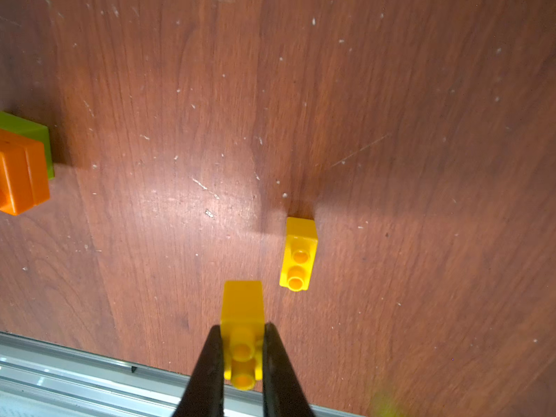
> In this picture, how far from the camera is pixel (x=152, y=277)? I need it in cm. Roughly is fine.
16 cm
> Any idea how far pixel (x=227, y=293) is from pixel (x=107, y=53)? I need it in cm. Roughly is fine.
12 cm
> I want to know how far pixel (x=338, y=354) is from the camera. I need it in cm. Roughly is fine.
18 cm
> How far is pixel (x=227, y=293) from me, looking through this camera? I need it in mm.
102 mm
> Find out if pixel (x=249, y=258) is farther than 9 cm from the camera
Yes
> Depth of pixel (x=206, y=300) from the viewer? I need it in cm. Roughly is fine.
17 cm
